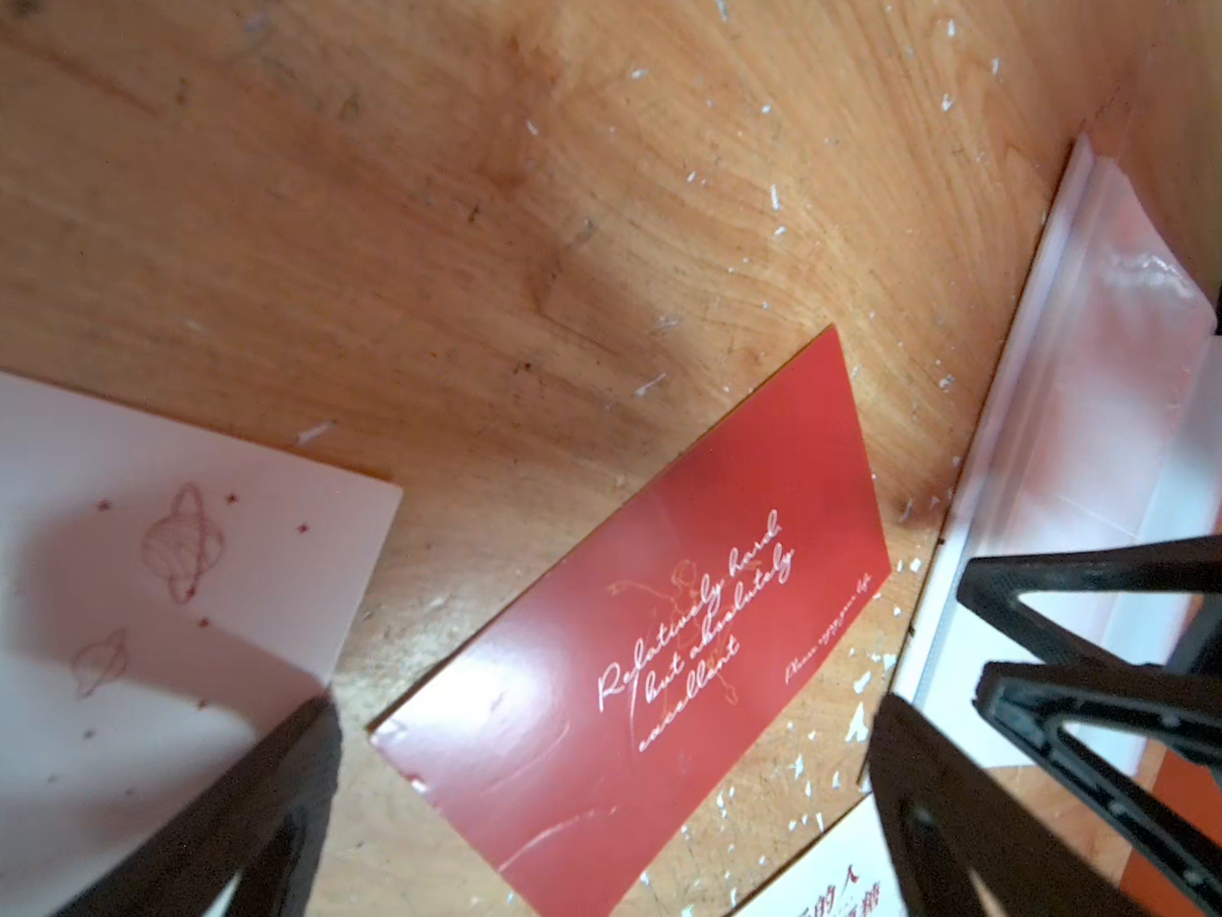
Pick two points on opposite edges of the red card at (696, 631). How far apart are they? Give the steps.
True size ≈ 14.0 cm
Edge pixels: (468, 840), (870, 473)
Size in the image = √((870 - 468)² + (840 - 473)²) = 544 px
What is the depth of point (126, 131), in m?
0.067
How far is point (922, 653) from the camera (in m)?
0.203
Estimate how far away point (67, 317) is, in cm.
6.8
